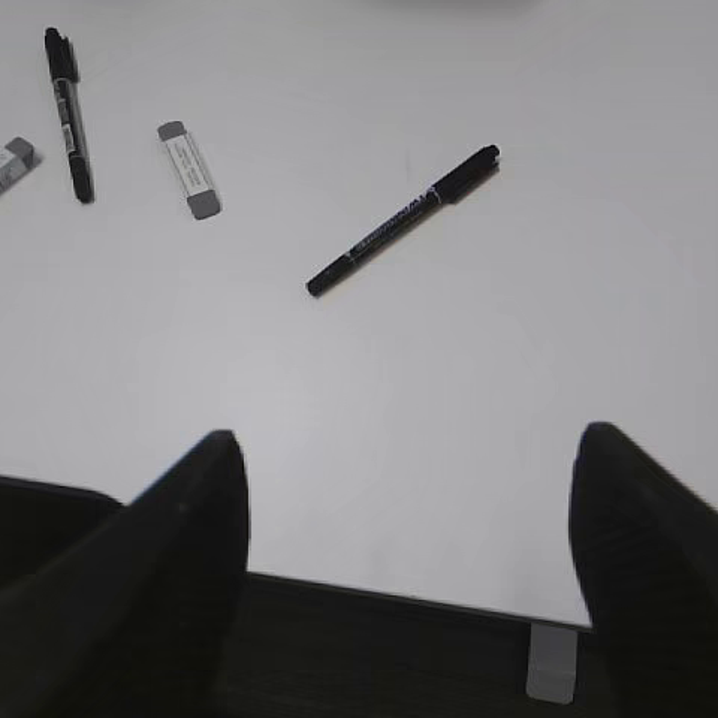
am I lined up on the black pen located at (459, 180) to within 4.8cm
Yes.

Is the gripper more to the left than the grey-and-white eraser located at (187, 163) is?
No.

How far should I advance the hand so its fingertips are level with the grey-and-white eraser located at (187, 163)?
315mm or so.

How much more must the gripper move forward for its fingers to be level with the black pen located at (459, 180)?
About 305mm.

